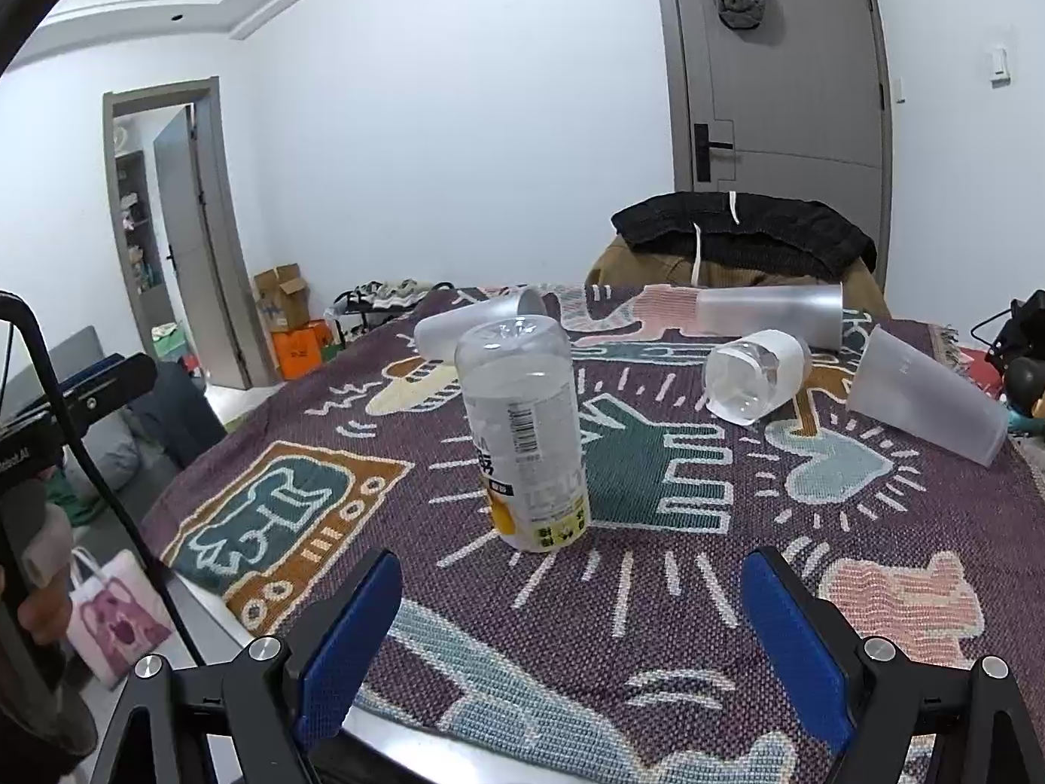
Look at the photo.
Horizontally in the photo, is the path from the bottle @ [513, 364] to the frosted cup @ [902, 388] to the right or to the left?
Answer:
right
Does the bottle @ [513, 364] measure narrower than 4 centimeters?
Answer:
no
